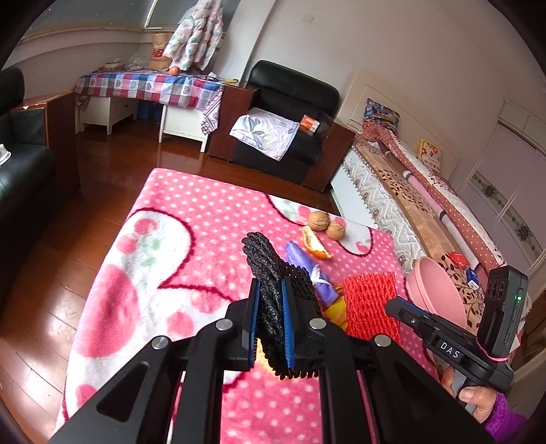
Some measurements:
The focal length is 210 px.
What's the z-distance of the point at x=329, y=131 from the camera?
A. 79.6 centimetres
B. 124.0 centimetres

B

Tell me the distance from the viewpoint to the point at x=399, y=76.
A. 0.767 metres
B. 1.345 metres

B

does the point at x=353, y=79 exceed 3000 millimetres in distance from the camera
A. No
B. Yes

A

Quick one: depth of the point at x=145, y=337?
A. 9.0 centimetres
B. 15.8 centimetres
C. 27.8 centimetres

B

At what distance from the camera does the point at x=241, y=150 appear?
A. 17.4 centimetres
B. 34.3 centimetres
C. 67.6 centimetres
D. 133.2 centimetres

D

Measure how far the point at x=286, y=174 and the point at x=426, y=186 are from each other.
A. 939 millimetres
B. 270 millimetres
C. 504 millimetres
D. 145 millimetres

A

